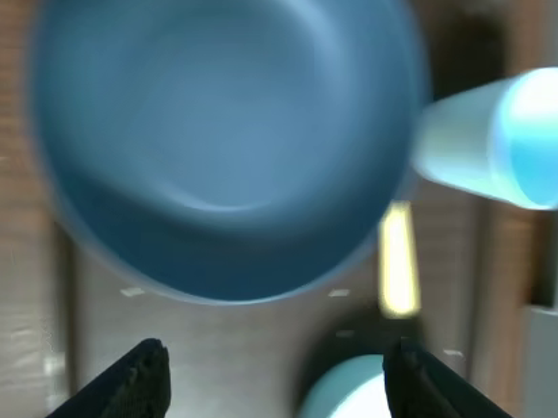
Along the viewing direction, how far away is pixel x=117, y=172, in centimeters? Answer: 24.1 centimeters
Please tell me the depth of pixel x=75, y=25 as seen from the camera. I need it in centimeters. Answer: 20.5 centimeters
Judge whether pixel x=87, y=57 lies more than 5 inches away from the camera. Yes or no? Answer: yes
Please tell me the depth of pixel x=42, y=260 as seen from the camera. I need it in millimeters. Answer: 237 millimeters
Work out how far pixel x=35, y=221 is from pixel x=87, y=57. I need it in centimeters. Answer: 9.1 centimeters
